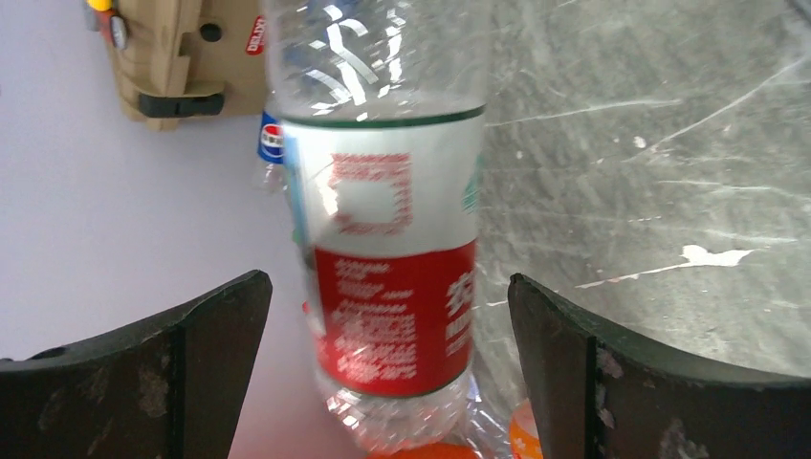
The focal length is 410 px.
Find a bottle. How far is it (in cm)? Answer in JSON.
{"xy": [379, 61], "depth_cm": 9.9}
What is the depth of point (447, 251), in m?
0.12
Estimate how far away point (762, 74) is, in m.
0.22
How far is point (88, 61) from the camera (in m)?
0.62
